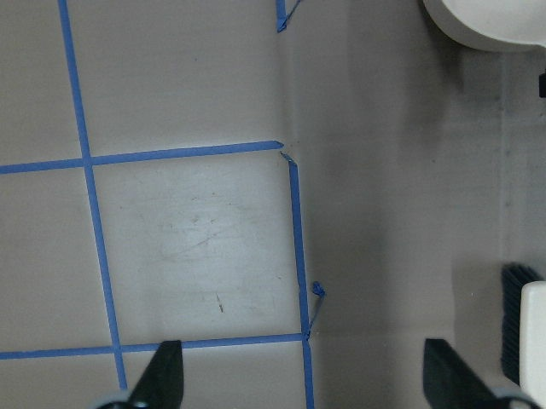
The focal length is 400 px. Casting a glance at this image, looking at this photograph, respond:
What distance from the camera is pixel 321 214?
0.47m

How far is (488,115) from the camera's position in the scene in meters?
0.44

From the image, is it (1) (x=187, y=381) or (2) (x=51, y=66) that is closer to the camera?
(2) (x=51, y=66)

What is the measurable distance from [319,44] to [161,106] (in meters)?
0.19

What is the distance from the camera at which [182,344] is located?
1.632ft

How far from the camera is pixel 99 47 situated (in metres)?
0.44

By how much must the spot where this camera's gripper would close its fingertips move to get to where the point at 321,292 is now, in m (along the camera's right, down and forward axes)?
(0.044, 0.048, 0.322)

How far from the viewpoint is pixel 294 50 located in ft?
1.44

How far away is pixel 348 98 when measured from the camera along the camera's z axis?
445mm

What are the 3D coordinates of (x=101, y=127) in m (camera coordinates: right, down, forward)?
(-0.201, -0.091, 0.457)

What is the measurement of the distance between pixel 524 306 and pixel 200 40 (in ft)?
1.50

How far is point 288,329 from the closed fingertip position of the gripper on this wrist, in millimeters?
345

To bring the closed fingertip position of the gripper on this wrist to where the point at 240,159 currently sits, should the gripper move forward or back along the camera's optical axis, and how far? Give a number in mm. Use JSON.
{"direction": "forward", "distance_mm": 299}

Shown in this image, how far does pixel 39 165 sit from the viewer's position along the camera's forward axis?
46.6cm

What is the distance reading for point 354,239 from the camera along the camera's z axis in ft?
1.55

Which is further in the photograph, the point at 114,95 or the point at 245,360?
the point at 245,360

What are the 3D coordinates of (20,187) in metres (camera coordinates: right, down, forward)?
(-0.303, -0.023, 0.471)

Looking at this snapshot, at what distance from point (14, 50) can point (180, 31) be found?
7.54 inches

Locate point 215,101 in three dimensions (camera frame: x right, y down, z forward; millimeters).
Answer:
(-68, -119, 449)

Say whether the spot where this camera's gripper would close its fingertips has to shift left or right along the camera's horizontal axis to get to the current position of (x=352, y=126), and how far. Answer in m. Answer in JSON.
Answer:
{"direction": "right", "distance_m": 0.076}

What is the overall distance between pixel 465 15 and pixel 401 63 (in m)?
0.08

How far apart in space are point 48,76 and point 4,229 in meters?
0.19

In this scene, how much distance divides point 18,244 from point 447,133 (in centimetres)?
52.6

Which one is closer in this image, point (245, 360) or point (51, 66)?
point (51, 66)

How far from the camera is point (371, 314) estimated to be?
486 mm
